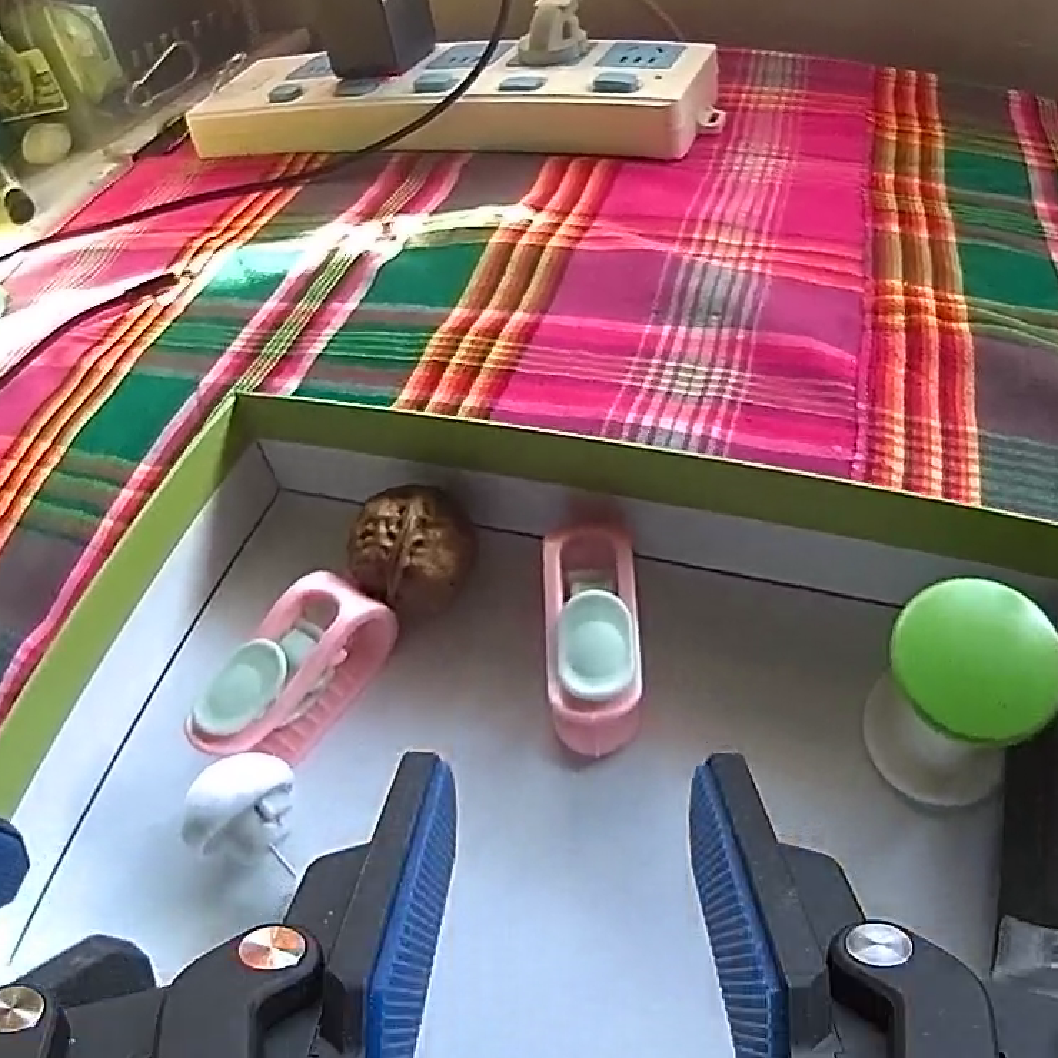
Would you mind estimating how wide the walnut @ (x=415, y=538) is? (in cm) My estimate is 2.7 centimetres.
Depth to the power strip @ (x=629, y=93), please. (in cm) About 30.7 centimetres.
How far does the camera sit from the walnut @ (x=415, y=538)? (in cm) 18.1 centimetres.
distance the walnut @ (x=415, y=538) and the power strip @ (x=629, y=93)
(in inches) roughly 8.8 inches
